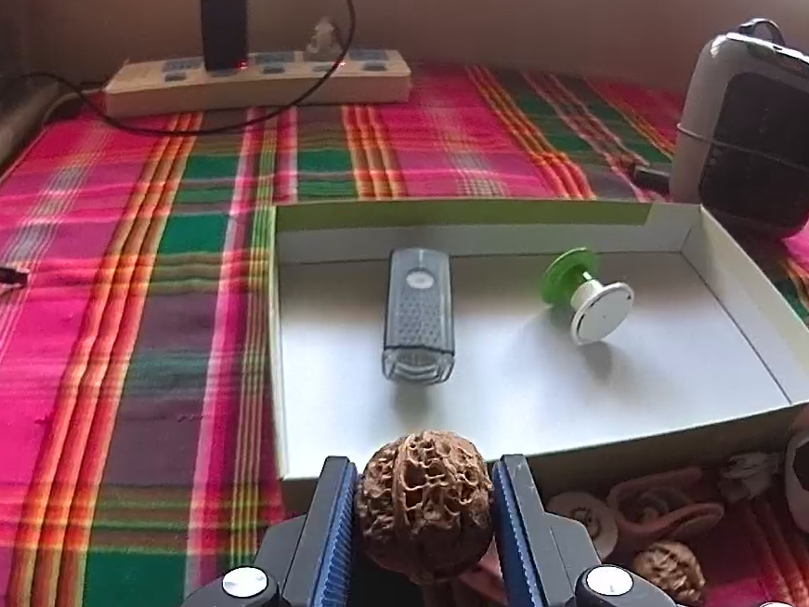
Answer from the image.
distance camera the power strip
Around 15.9 inches.
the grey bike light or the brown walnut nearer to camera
The brown walnut.
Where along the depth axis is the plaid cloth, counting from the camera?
Around 7.5 inches.
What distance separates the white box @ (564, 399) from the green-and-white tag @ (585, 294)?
Around 1.9 inches.
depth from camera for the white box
Around 9.0 inches.
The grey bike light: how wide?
Around 1.0 inches.
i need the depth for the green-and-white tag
Around 9.6 inches.
